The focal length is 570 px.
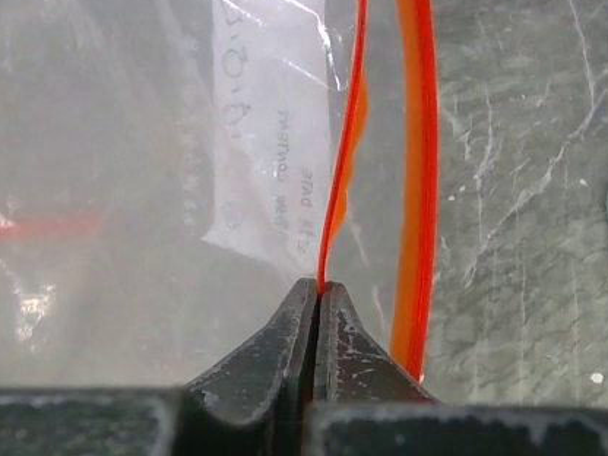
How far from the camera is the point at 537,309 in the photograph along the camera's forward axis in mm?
355

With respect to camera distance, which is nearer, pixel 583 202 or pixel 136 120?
pixel 583 202

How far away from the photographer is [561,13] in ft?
1.39

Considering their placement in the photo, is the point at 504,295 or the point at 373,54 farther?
the point at 373,54

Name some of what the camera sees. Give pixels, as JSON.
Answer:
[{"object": "zipper", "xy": [351, 122]}]

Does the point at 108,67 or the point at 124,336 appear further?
the point at 108,67

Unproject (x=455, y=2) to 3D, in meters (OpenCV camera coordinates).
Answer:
(0.116, -0.173, 0.429)

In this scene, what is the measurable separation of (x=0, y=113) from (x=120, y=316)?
0.571ft

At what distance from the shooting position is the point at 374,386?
0.08 m

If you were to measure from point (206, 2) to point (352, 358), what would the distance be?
395 mm

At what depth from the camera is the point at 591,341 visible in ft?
1.14

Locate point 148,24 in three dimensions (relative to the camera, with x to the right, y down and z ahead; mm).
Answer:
(-115, -151, 432)

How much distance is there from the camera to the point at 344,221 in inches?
14.88

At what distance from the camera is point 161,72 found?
41.9 cm

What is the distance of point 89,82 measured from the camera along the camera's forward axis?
419 mm

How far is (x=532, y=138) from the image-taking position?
39.2 centimetres

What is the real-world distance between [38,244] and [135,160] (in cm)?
8.2

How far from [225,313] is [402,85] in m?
0.20
